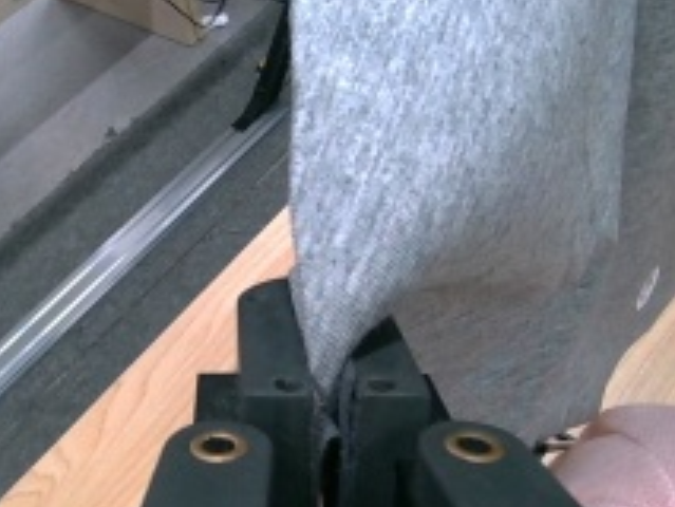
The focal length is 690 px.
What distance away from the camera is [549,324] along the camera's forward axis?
0.182m

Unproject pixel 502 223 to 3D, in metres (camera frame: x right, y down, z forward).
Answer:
(0.024, -0.004, 0.109)

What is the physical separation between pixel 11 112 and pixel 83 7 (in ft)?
1.336

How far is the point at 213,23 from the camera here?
1.683 metres

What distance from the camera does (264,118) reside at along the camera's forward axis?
4.799ft

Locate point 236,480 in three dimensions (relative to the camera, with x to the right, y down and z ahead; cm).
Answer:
(-1.0, 2.3, 6.7)

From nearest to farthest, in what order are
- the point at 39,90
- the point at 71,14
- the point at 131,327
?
the point at 131,327 → the point at 39,90 → the point at 71,14

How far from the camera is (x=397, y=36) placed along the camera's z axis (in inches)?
3.65

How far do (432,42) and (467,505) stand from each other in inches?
2.30

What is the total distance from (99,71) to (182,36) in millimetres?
216

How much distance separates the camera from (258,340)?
0.305 ft

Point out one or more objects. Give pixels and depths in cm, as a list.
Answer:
- grey cap (495,156): 9.9 cm

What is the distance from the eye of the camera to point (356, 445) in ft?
0.271

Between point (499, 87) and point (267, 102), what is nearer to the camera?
point (499, 87)

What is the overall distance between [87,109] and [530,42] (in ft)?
5.203

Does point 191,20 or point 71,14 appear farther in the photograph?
point 71,14

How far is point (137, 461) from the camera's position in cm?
40.1

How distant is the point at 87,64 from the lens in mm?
1637
